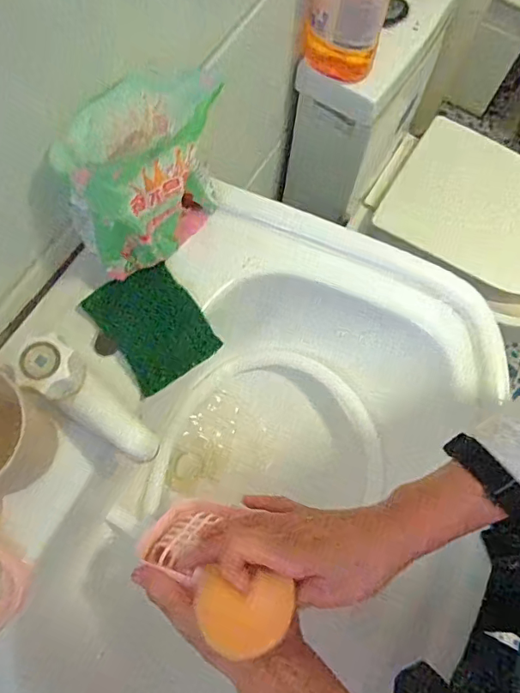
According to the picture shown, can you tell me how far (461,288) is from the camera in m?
0.499

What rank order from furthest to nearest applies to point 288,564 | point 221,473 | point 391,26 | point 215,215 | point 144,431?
point 391,26 → point 221,473 → point 215,215 → point 144,431 → point 288,564

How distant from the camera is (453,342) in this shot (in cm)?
49.7

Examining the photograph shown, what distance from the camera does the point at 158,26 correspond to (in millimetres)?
744

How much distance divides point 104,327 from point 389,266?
0.946ft

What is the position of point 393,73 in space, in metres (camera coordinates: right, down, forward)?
(0.227, -0.465, 0.834)

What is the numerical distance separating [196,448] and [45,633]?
0.223 metres

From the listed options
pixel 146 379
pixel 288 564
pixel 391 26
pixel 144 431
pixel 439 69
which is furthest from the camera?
pixel 439 69

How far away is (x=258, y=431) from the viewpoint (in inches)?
22.57

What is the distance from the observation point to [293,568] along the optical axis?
13.37 inches

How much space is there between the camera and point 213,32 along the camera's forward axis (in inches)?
29.22

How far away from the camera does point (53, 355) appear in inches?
14.35

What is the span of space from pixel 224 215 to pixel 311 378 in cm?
20.2

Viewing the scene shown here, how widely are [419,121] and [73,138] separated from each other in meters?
1.721

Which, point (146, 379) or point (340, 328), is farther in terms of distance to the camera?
point (340, 328)

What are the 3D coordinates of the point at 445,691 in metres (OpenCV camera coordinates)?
(0.119, 0.222, 0.315)

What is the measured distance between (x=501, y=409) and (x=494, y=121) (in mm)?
1716

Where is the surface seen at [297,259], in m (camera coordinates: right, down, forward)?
(0.038, -0.089, 0.502)

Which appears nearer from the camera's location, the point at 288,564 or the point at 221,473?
the point at 288,564

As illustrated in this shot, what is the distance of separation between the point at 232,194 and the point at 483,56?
1.459 m

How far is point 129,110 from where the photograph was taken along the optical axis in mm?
397

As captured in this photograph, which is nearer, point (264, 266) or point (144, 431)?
point (144, 431)

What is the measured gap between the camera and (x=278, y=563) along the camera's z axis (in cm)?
34.1
